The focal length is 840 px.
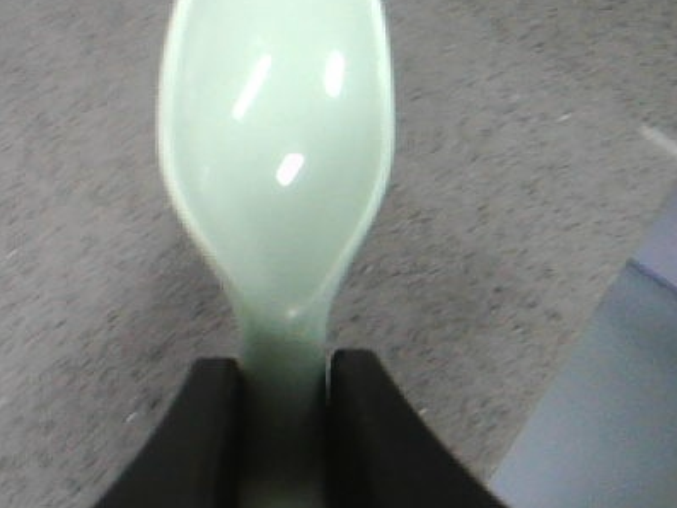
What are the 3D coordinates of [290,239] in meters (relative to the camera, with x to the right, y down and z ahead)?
(-0.007, -0.002, 0.130)

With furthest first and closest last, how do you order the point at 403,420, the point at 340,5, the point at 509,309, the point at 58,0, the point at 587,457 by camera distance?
the point at 587,457 → the point at 58,0 → the point at 509,309 → the point at 340,5 → the point at 403,420

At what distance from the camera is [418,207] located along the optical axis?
0.400m

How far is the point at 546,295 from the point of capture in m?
0.394

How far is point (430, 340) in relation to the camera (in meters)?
0.380

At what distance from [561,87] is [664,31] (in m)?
0.067

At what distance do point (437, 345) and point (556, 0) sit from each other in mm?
200

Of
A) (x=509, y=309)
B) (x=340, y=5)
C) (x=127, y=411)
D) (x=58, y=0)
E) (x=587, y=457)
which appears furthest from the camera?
(x=587, y=457)

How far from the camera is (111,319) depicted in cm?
37.1

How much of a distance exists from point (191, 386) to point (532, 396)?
0.294m

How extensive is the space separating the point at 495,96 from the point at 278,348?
0.331 m

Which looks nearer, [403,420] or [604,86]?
[403,420]

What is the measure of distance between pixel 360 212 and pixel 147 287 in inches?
10.22

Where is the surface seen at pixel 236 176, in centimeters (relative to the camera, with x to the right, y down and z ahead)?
(-1.6, -1.2, 13.4)

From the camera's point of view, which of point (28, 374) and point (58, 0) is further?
point (58, 0)

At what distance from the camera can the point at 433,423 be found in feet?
1.206

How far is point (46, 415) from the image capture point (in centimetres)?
35.4

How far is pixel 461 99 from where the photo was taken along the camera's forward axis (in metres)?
0.423

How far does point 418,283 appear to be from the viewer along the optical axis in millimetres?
388

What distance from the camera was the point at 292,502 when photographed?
11.5cm

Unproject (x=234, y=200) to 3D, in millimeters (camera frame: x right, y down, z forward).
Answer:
(-16, -8, 132)

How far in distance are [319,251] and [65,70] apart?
327 millimetres

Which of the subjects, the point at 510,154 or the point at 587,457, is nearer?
the point at 510,154
